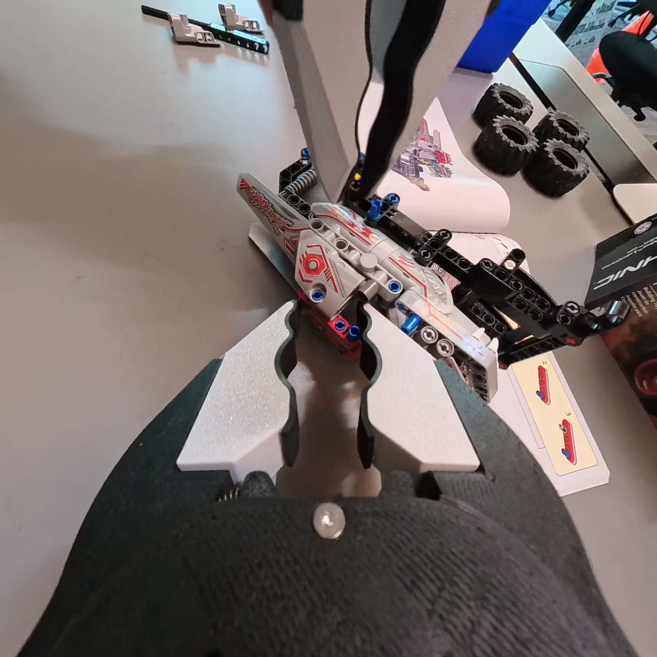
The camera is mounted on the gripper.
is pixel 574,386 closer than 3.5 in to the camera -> no
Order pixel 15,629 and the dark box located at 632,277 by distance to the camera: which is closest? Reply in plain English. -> It looks like pixel 15,629 is nearer.
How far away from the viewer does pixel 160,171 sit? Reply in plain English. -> Roughly 7.4 in from the viewpoint.
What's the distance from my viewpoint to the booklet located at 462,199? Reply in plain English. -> It's 8.5 in away.
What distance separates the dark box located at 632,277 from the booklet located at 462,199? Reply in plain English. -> Estimated: 5.4 in.
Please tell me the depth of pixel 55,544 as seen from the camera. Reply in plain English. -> Depth: 4.3 in.
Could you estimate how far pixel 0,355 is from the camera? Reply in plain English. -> 5.0 in or so.
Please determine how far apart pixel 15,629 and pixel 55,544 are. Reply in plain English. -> Close to 1.0 in.
